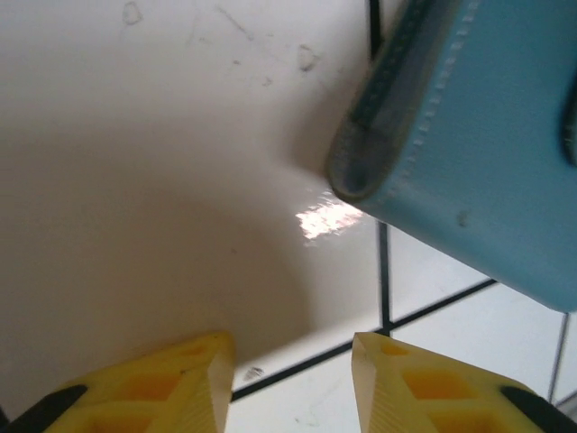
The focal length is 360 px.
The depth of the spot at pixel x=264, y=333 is 9.6 centimeters.
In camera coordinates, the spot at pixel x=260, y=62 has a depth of 7.4 centimeters.
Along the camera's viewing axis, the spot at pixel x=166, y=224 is 7.6 centimeters out.
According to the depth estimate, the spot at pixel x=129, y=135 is 6.8 centimeters from the camera.
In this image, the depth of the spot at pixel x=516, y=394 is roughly 6.1 centimeters.
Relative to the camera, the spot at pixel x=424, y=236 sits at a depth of 8.3 centimeters.
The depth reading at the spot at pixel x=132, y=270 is 7.6 centimeters.
